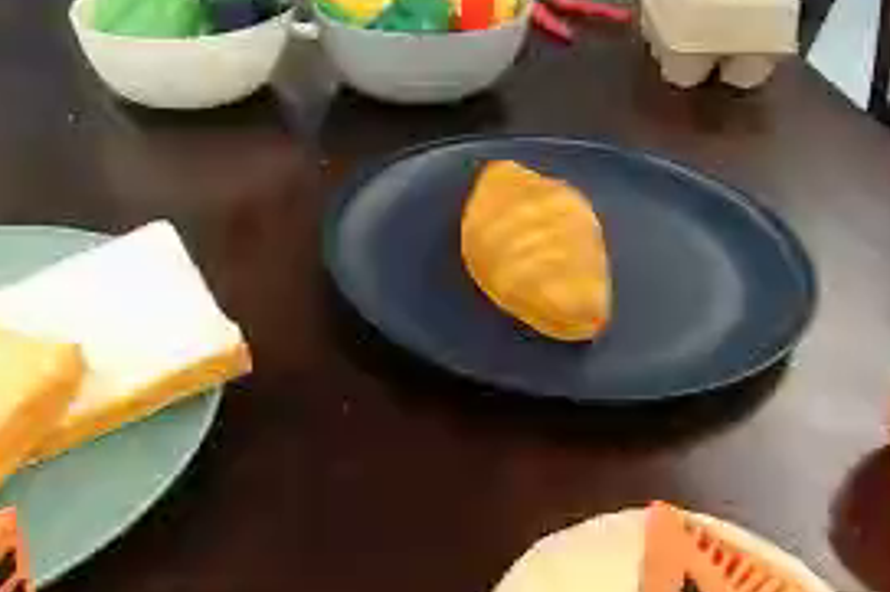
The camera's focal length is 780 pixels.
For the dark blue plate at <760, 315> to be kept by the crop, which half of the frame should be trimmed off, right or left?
Left
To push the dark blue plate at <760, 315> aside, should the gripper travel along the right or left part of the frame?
Right
